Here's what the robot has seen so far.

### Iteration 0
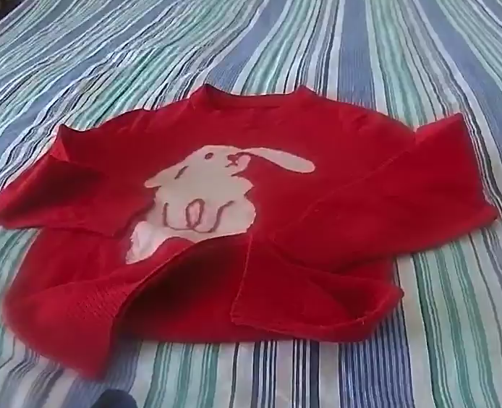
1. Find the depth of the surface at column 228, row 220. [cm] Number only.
42.7
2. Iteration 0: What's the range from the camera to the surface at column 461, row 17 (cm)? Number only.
96.2

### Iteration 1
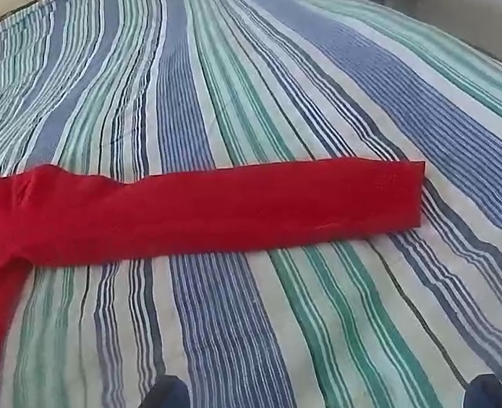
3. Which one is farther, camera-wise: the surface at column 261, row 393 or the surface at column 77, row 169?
surface at column 77, row 169
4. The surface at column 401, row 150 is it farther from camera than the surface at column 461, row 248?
yes
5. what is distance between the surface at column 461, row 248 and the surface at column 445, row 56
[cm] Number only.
23.3

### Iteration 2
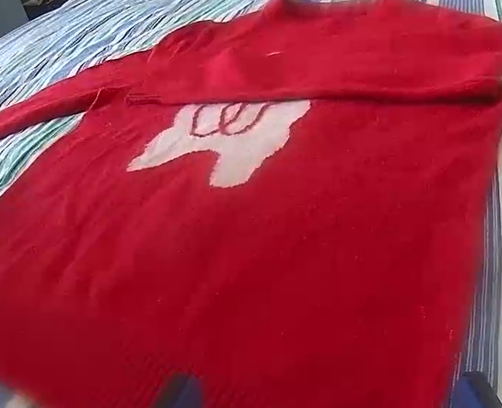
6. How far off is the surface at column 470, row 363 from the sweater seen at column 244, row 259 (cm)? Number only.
11.4

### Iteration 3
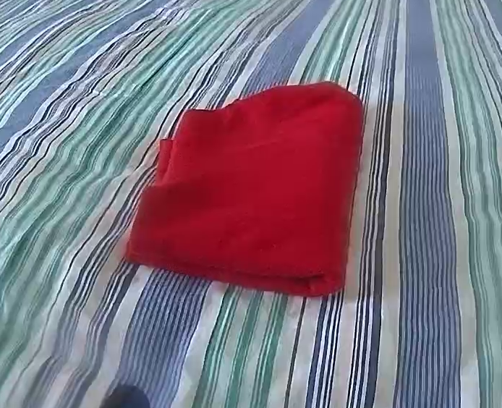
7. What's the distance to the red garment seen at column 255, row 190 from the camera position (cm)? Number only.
35.9
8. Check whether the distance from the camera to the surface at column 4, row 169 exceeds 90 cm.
no
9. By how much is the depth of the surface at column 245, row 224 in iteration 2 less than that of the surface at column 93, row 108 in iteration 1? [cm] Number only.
41.0
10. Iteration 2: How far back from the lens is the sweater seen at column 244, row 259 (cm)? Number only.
21.4
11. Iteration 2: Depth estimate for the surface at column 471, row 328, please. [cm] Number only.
16.0
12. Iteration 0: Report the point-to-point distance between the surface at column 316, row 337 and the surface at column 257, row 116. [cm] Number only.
34.9
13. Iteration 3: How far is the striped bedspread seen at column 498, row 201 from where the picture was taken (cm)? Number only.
41.1
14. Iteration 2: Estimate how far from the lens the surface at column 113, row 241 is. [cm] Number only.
25.4
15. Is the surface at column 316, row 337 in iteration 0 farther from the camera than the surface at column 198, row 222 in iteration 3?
no
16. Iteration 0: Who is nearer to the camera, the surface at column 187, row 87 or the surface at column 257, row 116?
surface at column 257, row 116
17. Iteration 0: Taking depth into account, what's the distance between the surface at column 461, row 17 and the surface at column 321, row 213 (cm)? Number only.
86.4
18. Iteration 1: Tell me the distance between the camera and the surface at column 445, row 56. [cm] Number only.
38.4
